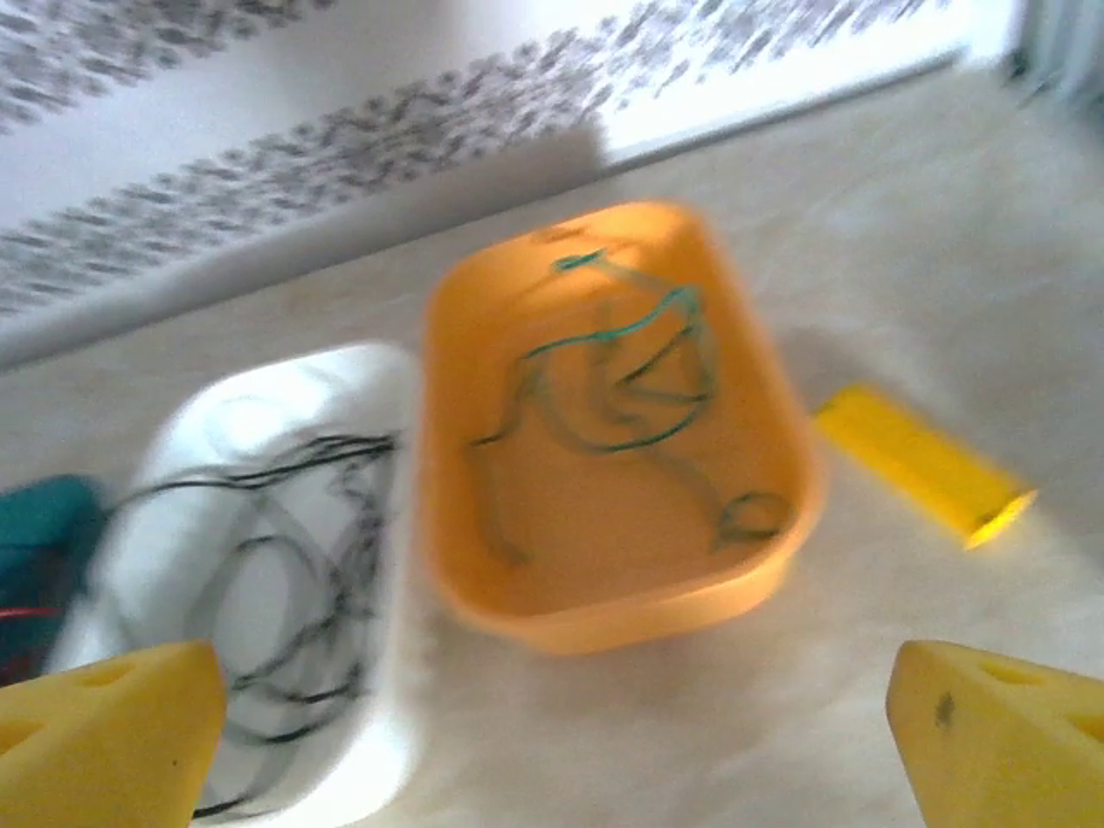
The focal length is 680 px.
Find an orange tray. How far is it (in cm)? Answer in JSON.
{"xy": [602, 613], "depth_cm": 24.5}
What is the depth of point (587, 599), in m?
0.317
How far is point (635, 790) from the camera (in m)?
0.265
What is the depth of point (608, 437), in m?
0.371
